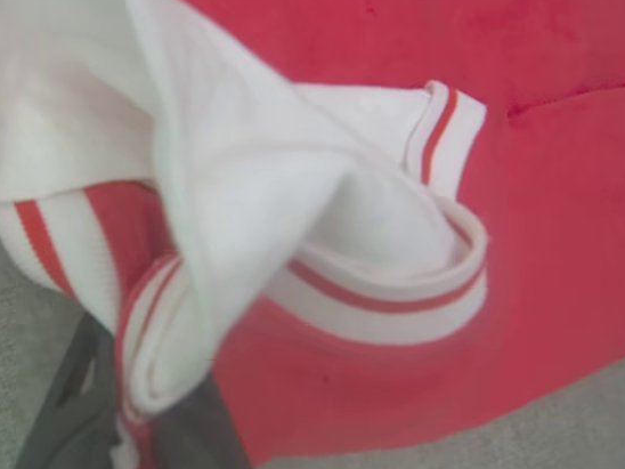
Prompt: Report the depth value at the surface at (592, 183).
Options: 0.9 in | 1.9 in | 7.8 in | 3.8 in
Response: 7.8 in

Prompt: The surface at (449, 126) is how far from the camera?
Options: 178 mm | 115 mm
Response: 178 mm

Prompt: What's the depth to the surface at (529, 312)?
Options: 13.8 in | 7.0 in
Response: 7.0 in

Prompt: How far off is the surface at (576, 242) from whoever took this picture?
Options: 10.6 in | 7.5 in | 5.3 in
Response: 7.5 in

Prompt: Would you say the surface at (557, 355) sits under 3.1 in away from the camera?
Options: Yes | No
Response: No

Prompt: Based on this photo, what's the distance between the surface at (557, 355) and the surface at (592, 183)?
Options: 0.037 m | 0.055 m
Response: 0.055 m

